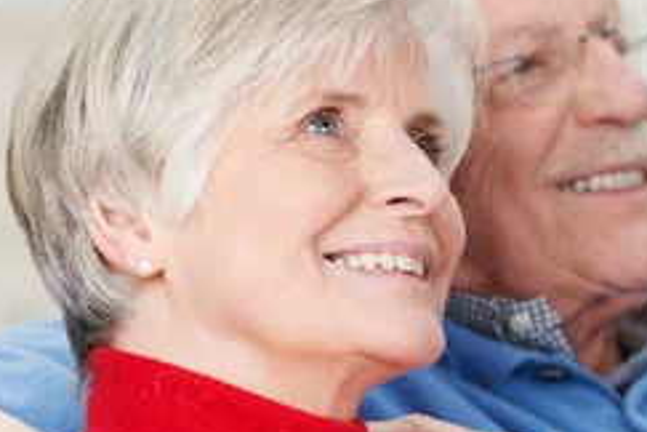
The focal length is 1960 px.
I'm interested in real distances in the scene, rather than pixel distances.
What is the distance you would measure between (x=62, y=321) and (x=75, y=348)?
0.15 m

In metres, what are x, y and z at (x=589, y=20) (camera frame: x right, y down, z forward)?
(0.24, -0.18, 1.75)

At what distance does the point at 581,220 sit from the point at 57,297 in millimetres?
547

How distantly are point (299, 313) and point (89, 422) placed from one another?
17 cm

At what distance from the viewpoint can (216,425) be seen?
1.20 metres

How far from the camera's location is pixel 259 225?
1.21 m

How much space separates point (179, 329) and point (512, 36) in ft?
1.88

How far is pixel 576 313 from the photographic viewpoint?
174 centimetres

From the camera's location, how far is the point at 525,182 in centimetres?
172

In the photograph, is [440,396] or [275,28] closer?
[275,28]

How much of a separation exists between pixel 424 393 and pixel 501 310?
15 cm

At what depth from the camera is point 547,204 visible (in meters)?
1.71

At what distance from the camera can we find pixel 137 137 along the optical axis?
1230 mm

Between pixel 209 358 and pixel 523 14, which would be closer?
pixel 209 358

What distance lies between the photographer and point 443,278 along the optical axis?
131 cm

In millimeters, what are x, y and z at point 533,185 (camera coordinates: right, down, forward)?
(185, -27, 1720)

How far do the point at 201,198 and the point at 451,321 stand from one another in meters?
0.52

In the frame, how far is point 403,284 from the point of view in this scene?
124cm

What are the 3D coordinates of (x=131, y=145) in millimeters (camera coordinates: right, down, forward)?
(-119, -44, 1234)

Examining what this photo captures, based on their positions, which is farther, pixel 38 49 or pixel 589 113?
pixel 589 113

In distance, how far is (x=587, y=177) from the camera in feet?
5.69
